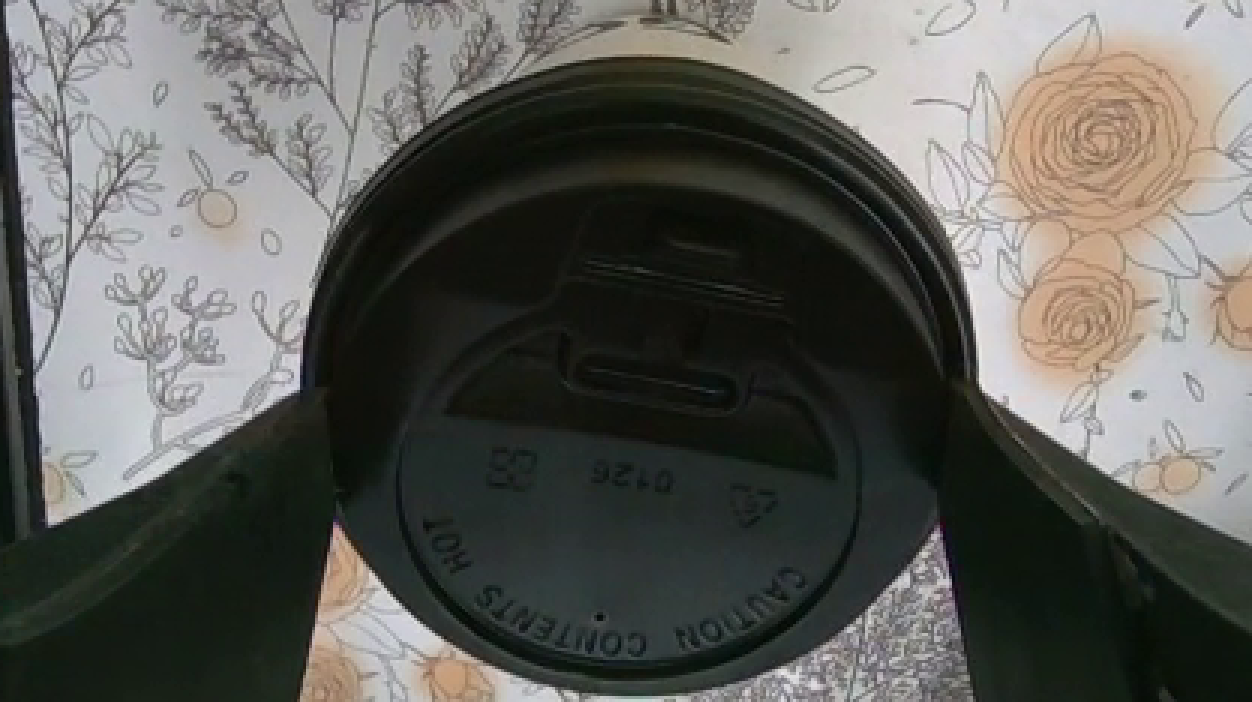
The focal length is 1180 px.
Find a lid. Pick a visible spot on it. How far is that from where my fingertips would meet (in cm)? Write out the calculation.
Where the fingertips would meet: at (641, 417), depth: about 14.9 cm
Lid: at (641, 334), depth: about 13.6 cm
Forward = object depth - fingertip depth = 13.6 - 14.9 = -1.3 cm
Right of the fingertips: about 0.0 cm
Down from the fingertips: about -1.1 cm
Distance = sqrt(forward^2 + right^2 + down^2) = sqrt((-1.3)^2 + 0.0^2 + (-1.1)^2) = 1.7 cm
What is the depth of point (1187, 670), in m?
0.078
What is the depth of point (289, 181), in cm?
26.2
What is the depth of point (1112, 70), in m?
0.246
